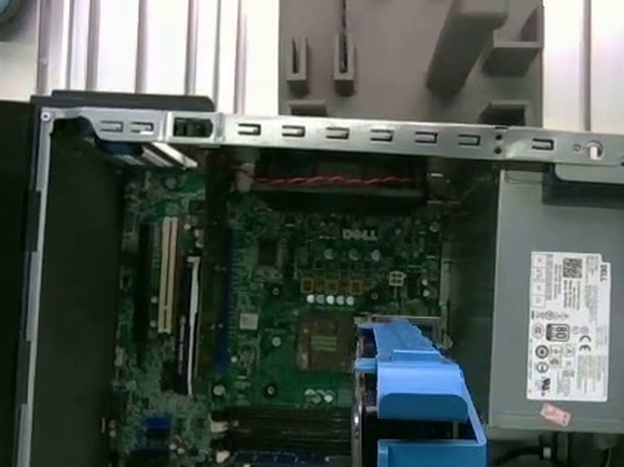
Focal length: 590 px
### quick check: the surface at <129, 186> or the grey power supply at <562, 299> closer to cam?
the grey power supply at <562, 299>

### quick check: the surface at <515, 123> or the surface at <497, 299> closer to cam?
the surface at <497, 299>

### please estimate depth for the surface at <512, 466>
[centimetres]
43.2 centimetres

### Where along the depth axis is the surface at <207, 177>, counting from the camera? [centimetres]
38.8 centimetres

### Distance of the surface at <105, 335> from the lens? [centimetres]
43.0 centimetres

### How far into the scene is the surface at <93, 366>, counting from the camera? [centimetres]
40.3 centimetres

